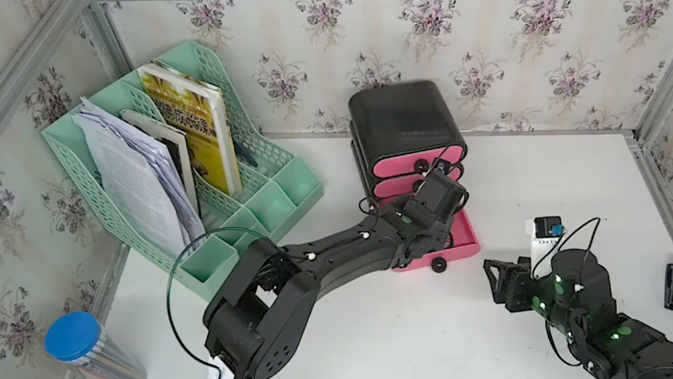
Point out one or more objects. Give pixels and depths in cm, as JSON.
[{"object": "yellow book", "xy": [192, 105], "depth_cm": 94.1}, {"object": "white paper stack", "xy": [168, 216], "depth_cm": 88.2}]
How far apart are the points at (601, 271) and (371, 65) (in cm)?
69.4
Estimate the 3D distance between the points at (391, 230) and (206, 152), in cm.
50.5
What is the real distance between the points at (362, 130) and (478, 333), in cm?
44.1
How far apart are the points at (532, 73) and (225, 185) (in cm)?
71.2
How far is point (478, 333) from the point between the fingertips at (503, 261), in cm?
15.7
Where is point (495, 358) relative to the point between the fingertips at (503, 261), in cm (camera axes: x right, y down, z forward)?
-0.6, 17.4, 3.4
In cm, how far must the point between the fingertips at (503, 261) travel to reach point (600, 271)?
23.6
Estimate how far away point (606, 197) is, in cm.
111.6
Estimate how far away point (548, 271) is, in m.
0.672
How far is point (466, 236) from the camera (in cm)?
102.7
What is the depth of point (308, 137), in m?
1.260
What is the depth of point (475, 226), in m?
1.061
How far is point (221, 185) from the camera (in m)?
1.054
